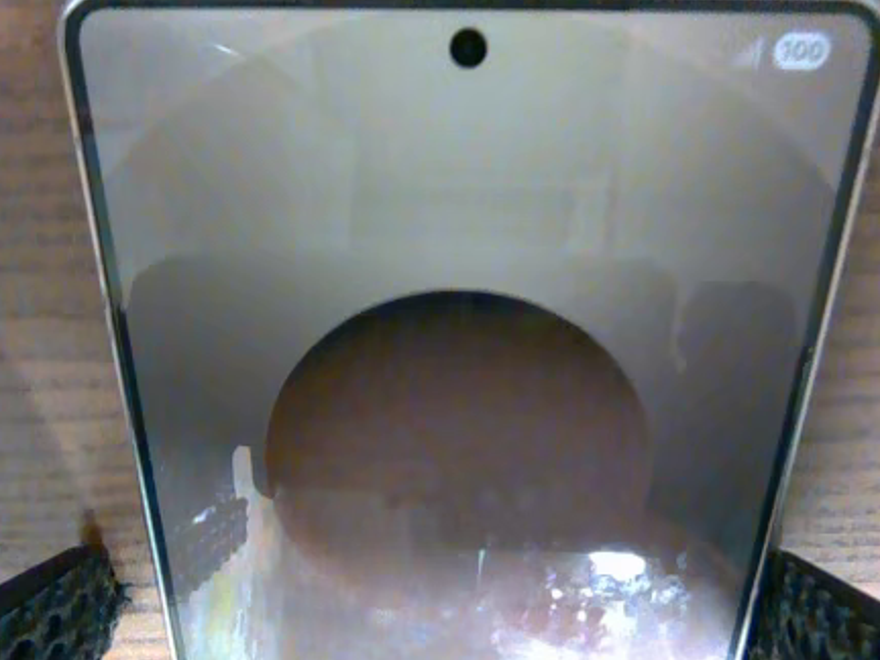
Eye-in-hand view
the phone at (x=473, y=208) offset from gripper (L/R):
0.2 inches right.
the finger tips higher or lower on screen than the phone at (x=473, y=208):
Lower.
